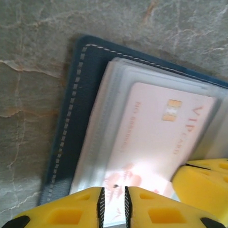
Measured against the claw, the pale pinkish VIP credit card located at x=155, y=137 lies right.
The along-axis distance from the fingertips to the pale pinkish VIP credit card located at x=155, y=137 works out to 2.2cm.
